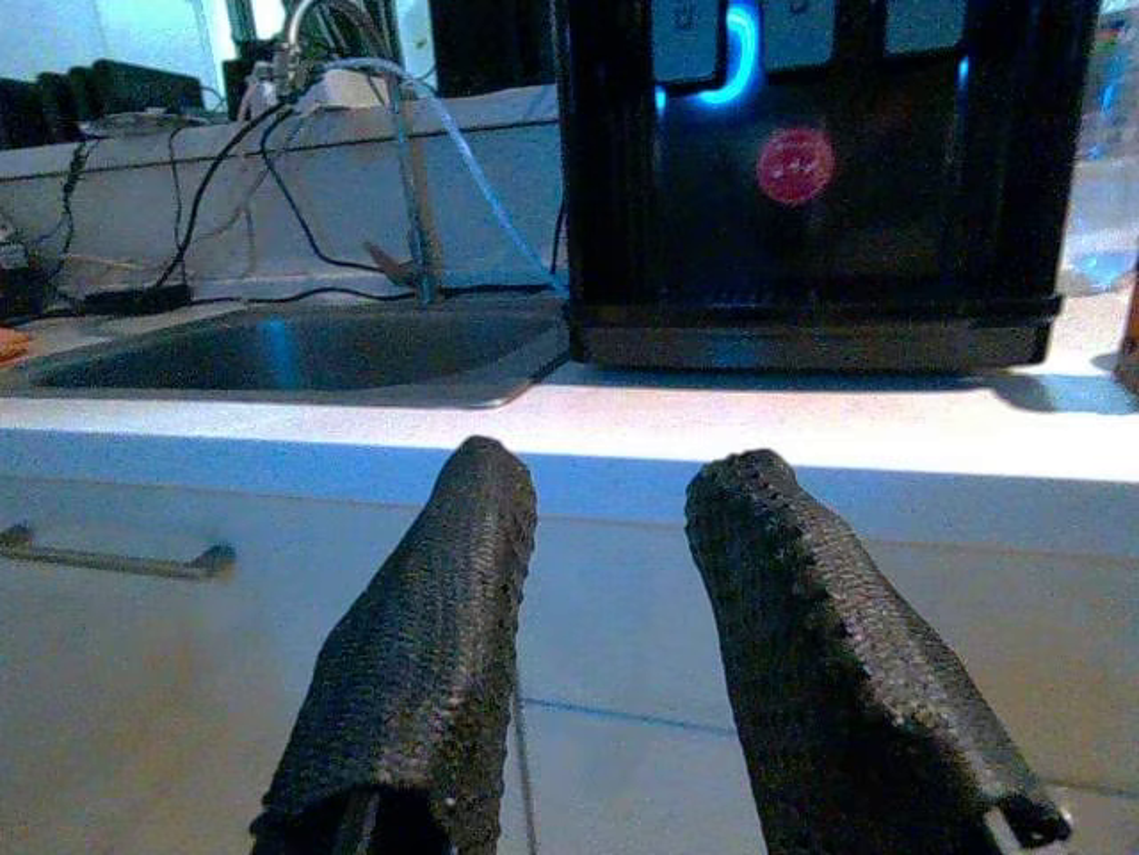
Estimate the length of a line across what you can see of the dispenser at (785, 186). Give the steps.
Real span ≈ 27.4 cm
Edges: (566, 186), (1068, 186)
Apparent span = 1068 - 566 = 502 px
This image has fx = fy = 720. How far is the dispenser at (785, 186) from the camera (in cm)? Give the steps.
Distance = focal length × real span / apparent span = 720 × 27.4 / 502 = 39.3 cm
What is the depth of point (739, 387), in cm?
41.0
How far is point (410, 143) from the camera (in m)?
0.808
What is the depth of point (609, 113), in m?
0.442
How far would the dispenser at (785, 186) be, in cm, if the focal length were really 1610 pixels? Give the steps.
Distance = focal length × real span / apparent span = 1610 × 27.4 / 502 = 87.9 cm
